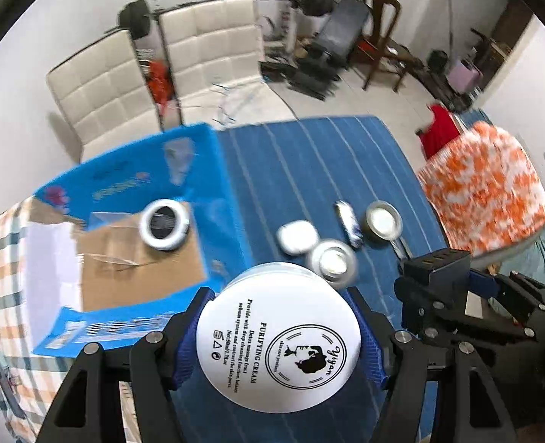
point (266,105) distance from lens:
87 centimetres
point (393,225) distance from the open blue cardboard box at (131,183):
43 centimetres
nearer of point (376,258) and point (214,307):
point (214,307)
the open blue cardboard box at (131,183)-to-point (228,75) depth gap:
58 centimetres
estimated 3D distance, point (376,258) to point (214,307):
33 centimetres
sensor-to-point (393,225) distance:
35 centimetres
point (378,285) distance from viewpoint:
33 centimetres
